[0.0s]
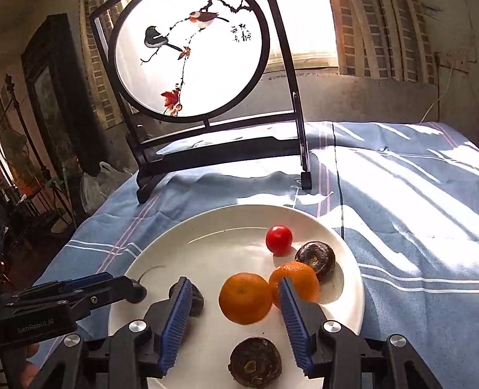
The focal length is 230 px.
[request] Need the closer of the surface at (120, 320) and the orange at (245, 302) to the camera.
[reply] the orange at (245, 302)
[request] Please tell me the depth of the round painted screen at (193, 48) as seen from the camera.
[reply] 34.8 centimeters
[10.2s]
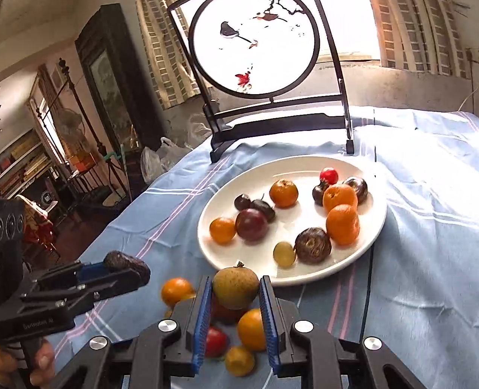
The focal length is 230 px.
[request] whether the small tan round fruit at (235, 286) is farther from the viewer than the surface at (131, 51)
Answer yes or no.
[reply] no
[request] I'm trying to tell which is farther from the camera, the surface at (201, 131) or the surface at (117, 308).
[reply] the surface at (201, 131)
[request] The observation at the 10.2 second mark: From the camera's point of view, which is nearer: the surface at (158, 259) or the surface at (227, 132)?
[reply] the surface at (158, 259)
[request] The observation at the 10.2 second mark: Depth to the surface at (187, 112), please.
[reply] 149.6 centimeters
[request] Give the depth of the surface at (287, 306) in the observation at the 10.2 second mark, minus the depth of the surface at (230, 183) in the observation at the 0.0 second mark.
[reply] -34.7 centimeters
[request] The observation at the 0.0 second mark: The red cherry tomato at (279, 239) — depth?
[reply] 24.1 centimeters
